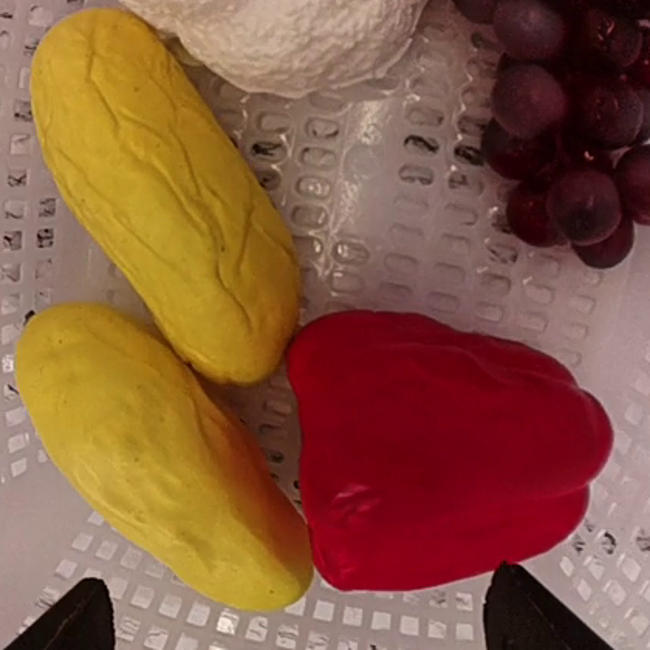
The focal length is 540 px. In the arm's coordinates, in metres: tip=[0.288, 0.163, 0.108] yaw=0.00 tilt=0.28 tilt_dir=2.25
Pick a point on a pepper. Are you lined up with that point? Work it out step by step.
Pepper: at (441, 443)
Where the gripper would land: (314, 531)
Error right in the image ≈ 0.028 m
Error up in the image ≈ 0.022 m
Image right, in the arm's axes = (cos(yaw), sin(yaw)) = (cos(0.00), sin(0.00)) = (1.000, 0.000)
Image up, in the arm's axes = (-sin(yaw), cos(yaw)) = (0.000, 1.000)
Move = error right · image right + error up · image up = 0.028 · (1.000, 0.000) + 0.022 · (0.000, 1.000) = (0.028, 0.022) m
New position = tip + move = (0.288, 0.163) + (0.028, 0.022) = (0.316, 0.185) m
Length of the move = √(0.028² + 0.022²) = 0.036 m
Lined up (within 0.02 m)? 0.036 ≥ 0.02, so no
